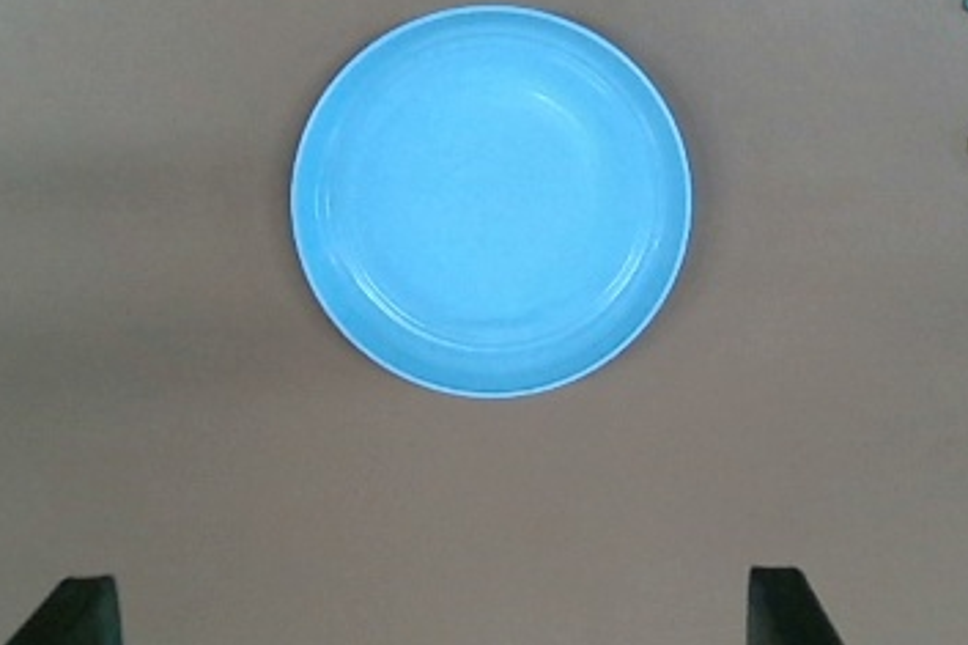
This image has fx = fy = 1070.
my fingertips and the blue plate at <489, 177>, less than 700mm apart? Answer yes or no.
Yes
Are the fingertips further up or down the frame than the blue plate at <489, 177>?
Down
